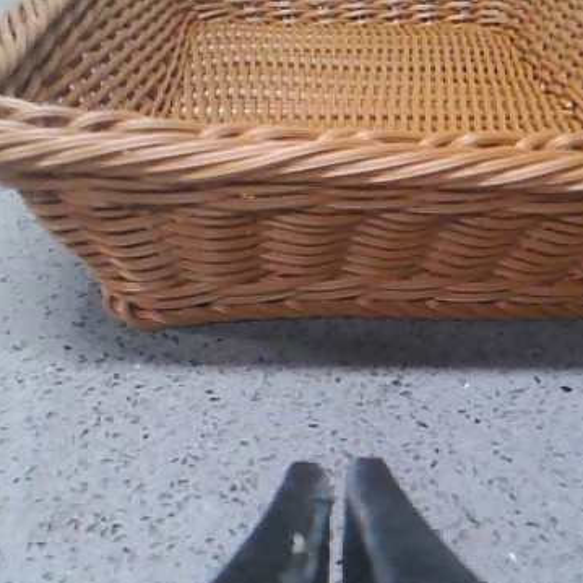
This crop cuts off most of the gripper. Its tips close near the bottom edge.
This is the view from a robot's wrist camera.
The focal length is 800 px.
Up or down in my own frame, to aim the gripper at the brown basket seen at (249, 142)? Up.
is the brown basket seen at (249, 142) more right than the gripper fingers No.
